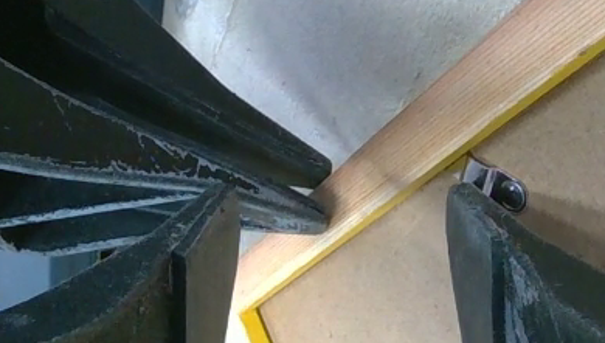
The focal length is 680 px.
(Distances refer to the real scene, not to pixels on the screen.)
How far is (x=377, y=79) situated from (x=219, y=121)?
49 millimetres

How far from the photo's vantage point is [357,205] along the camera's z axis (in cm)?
17.0

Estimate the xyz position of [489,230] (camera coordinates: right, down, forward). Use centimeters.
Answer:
(3.1, 1.0, 11.0)

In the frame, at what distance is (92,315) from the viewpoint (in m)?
0.080

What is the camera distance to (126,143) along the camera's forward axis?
138 mm

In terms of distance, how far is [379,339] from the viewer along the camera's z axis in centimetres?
18.8

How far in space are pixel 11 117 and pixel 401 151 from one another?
0.080 metres

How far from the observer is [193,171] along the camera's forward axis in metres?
0.148

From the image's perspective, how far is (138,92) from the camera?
0.147 metres

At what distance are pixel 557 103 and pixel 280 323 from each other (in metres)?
0.131

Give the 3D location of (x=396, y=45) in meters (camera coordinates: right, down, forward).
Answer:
(0.025, -0.033, 0.173)

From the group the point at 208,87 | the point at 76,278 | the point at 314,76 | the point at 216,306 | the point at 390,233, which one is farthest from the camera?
the point at 314,76

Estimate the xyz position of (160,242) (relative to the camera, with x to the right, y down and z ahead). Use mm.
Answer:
(-22, 11, 108)

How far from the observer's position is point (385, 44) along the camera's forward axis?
6.92 inches

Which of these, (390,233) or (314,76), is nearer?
(390,233)

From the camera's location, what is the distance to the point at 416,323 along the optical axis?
0.573 ft

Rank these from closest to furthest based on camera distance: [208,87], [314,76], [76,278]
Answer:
[76,278], [208,87], [314,76]

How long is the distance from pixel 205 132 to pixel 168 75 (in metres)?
0.017

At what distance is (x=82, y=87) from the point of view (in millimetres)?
145

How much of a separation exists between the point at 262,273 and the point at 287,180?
5.2 centimetres

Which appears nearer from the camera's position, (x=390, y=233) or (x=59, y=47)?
(x=59, y=47)

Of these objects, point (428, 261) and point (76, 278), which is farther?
point (428, 261)
